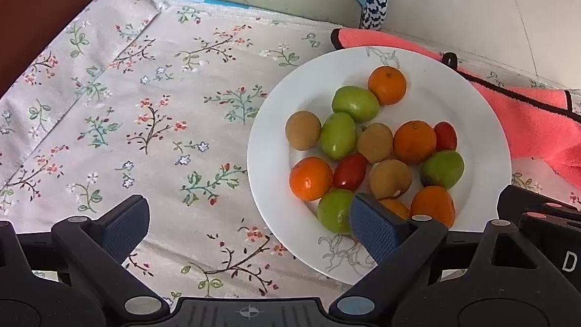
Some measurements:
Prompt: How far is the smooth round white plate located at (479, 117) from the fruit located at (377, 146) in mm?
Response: 102 mm.

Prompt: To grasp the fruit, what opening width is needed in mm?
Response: 27 mm.

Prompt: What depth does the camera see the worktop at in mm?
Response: 319 mm.

